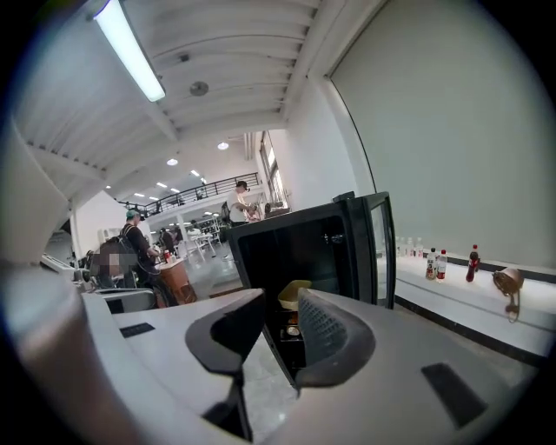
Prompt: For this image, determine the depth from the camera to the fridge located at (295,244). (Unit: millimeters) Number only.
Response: 691

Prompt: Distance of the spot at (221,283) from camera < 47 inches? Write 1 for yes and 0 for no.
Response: 0

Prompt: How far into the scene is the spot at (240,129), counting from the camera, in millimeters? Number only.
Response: 2163

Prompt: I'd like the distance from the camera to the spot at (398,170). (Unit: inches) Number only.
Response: 37.4

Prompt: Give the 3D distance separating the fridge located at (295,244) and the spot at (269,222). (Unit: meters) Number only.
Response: 0.331

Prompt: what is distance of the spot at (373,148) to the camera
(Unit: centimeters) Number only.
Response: 112.2

